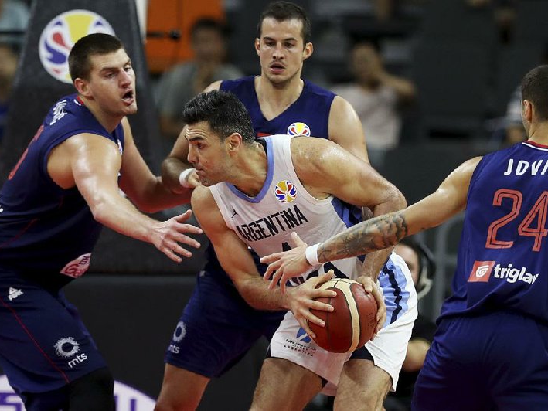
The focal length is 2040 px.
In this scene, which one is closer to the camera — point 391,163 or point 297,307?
point 297,307

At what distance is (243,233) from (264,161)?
0.47 meters

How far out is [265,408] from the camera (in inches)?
400

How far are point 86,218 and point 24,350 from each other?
800mm

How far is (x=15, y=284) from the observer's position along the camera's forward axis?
10.6 metres

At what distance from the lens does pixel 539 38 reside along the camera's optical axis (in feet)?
76.5

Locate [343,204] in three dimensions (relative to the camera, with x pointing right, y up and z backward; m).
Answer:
(0.35, 0.01, -10.16)

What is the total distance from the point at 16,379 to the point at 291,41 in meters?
2.64

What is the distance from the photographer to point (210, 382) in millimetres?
12774

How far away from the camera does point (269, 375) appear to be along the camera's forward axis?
10.3 meters

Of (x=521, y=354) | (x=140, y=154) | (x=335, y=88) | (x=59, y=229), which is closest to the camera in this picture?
(x=521, y=354)

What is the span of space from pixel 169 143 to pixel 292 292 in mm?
7623

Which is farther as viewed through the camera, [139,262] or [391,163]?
[391,163]

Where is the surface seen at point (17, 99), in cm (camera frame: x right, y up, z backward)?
(-162, 67, -1286)

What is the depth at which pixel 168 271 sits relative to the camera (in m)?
12.8

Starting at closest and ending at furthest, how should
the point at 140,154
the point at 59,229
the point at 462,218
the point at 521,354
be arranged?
the point at 521,354, the point at 59,229, the point at 140,154, the point at 462,218

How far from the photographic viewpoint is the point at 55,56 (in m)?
12.8

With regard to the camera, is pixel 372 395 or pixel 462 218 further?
pixel 462 218

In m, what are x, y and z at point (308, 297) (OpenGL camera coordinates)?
(0.16, -0.42, -9.28)

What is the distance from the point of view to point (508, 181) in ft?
29.0

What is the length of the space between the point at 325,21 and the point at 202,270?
13.4 metres

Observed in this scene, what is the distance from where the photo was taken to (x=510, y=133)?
18.7 m

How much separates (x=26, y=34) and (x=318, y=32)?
1193 cm
